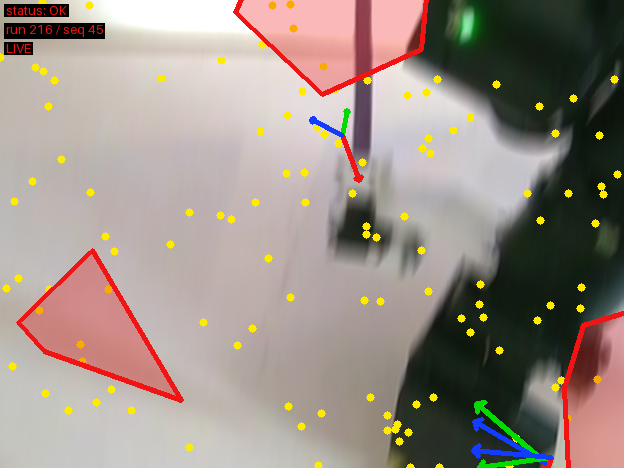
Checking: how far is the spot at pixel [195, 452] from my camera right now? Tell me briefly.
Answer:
About 28.1 cm.
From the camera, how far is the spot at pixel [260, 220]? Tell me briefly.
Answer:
Depth: 42.9 cm.
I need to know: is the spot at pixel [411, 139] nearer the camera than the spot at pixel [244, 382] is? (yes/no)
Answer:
No.
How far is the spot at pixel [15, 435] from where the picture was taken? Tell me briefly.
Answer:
26.5 cm or so.
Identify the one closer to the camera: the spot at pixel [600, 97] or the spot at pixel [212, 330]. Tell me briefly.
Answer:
The spot at pixel [600, 97], I think.
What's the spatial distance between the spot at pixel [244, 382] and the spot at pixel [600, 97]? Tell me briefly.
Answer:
About 21.0 cm.
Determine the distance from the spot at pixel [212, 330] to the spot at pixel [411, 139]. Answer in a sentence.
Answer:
They're about 31.9 cm apart.
